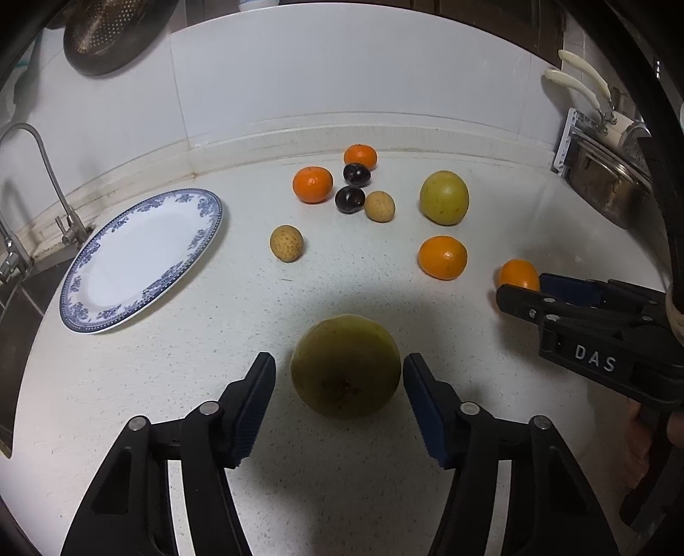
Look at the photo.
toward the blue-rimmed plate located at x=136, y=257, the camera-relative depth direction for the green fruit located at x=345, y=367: farther
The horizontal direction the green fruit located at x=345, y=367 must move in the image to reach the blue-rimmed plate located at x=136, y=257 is left.
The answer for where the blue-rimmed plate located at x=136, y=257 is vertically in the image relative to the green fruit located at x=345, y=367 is up.
